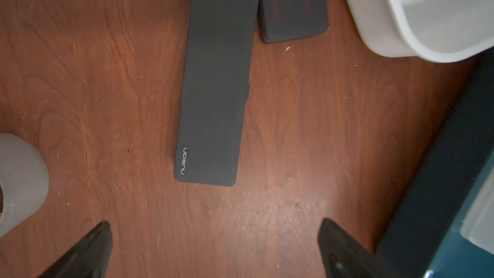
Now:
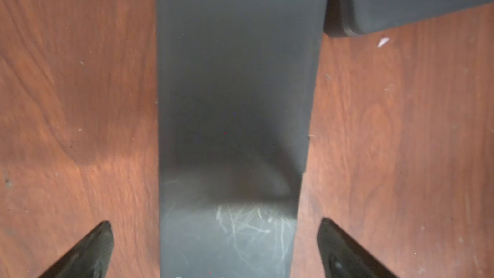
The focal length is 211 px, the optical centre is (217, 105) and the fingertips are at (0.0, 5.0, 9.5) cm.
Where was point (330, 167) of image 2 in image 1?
[265, 109]
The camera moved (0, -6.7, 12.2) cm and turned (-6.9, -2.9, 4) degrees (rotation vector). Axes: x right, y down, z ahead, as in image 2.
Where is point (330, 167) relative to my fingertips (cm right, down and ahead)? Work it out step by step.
Match in image 1: (265, 109)
Lens distortion: small
Without the rotation = (265, 109) rotated by (6.9, 2.9, -4) degrees = (276, 80)
Parallax in y = 80 − 167 = -87 px
Pixels from centre = 80 − 105 = -25 px
Depth = (focal length × move down − pixels from centre × move ahead) ÷ parallax = (211 × (-6.7) − (-25) × 12.2) ÷ (-87) = (-1413.7 − (-305)) ÷ (-87) = -1108.7 ÷ (-87) = 12.7 cm
Right of the camera ≈ 6.9 cm
Down from the camera ≈ 3.4 cm
From the fingertips = (right, down, depth) − fingertips = (6.9, 3.4, 12.7) − (0.0, 5.0, 9.5) = (6.9, -1.6, 3.2) cm
Would closing now pinch that exact spot? no
